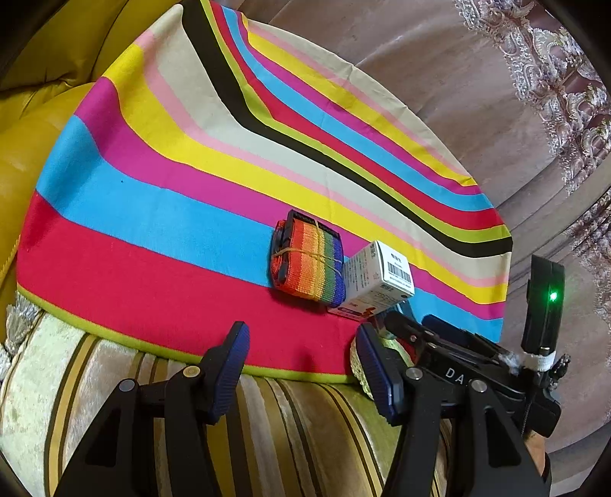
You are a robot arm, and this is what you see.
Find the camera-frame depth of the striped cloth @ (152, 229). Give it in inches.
about 6.1 in

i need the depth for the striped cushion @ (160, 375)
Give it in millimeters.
about 106 mm

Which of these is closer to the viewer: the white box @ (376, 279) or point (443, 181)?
the white box @ (376, 279)

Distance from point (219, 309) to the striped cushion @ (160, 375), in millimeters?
about 64 mm

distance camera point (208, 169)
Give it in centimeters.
about 21.4 cm

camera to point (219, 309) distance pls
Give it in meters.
about 0.156 m

